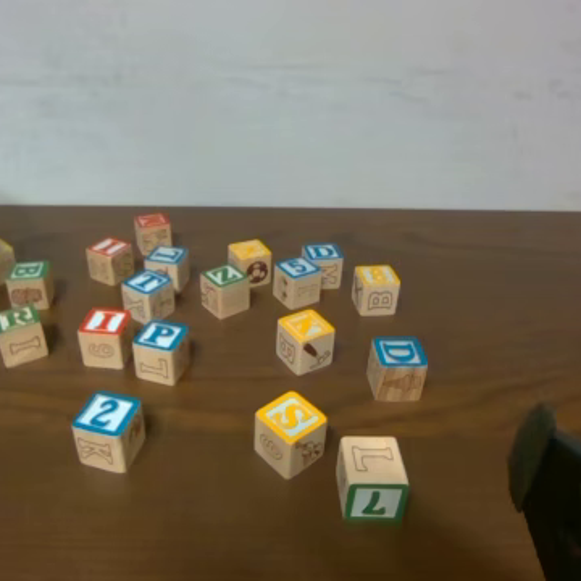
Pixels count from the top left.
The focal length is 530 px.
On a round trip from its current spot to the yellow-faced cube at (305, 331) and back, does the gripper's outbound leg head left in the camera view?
no
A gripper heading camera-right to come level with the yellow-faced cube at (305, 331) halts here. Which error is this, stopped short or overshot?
stopped short
